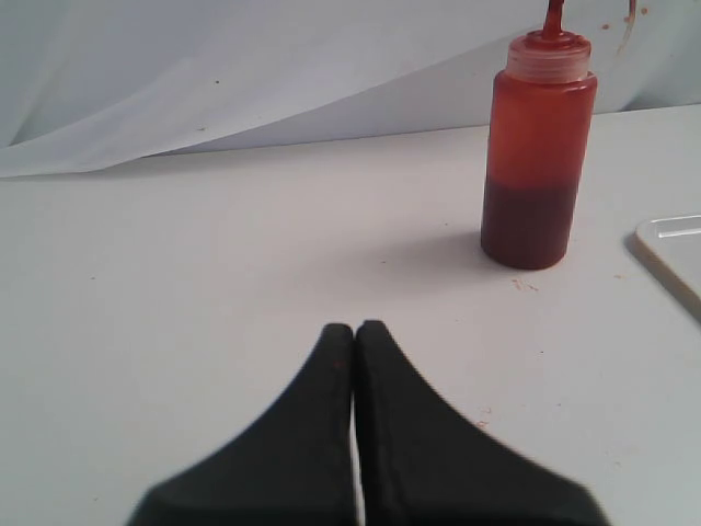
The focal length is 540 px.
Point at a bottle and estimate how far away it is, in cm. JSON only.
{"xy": [539, 163], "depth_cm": 40.6}
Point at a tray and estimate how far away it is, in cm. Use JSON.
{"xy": [670, 249], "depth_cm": 45.9}
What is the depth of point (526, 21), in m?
0.62
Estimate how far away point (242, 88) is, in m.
0.64
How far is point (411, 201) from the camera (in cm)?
56.5
